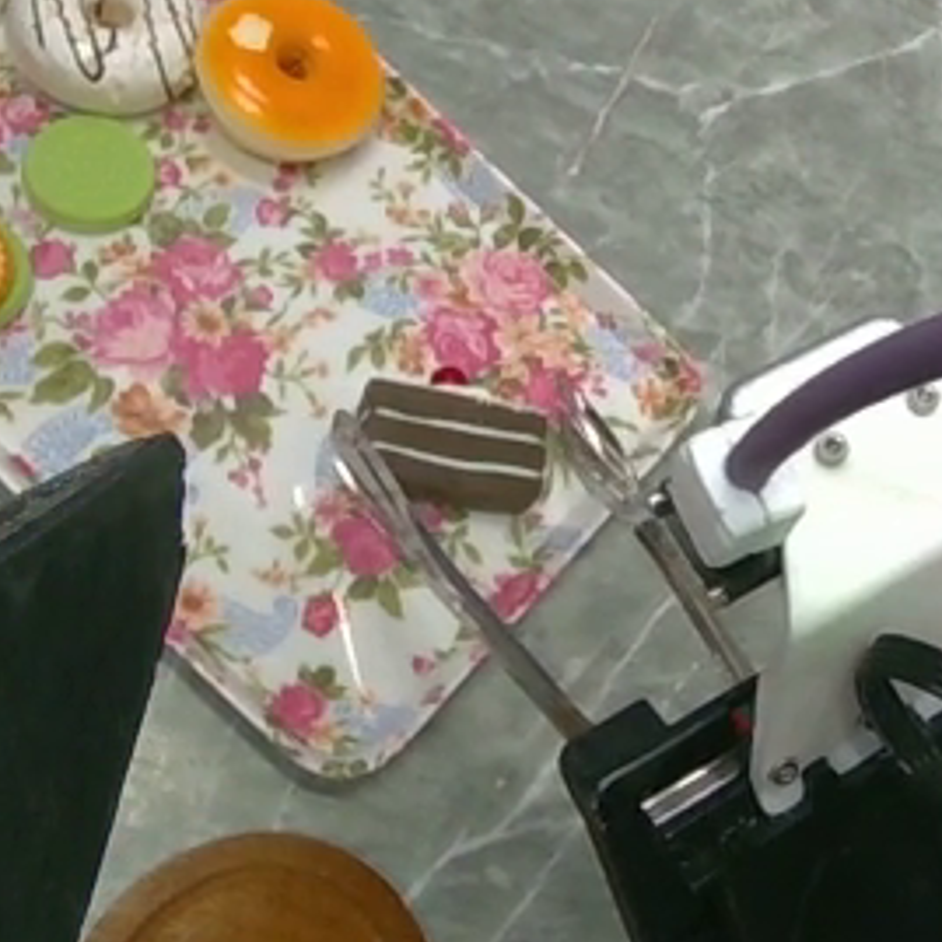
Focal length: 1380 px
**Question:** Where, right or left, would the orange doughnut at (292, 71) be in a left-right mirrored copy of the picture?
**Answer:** Right

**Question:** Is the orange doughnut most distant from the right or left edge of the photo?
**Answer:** Right

